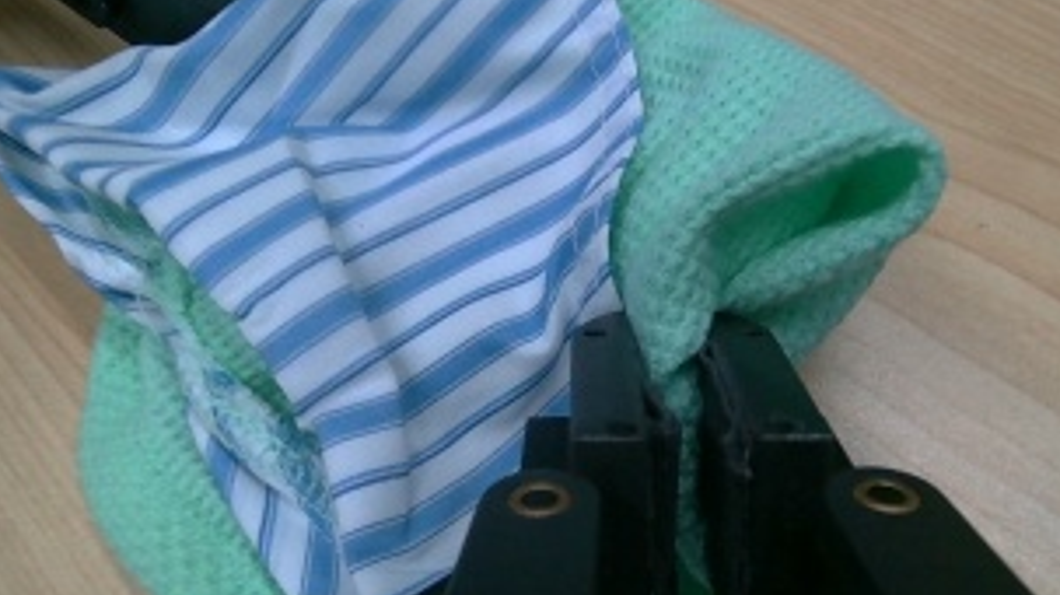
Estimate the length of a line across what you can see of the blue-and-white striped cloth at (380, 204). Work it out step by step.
Actual span ≈ 7.5 cm
Opposite edges: (173, 347), (626, 36)
Span in the image = √((626 - 173)² + (347 - 36)²) = 549 px
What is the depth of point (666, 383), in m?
0.089
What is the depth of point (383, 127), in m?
0.118
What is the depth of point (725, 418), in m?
0.077
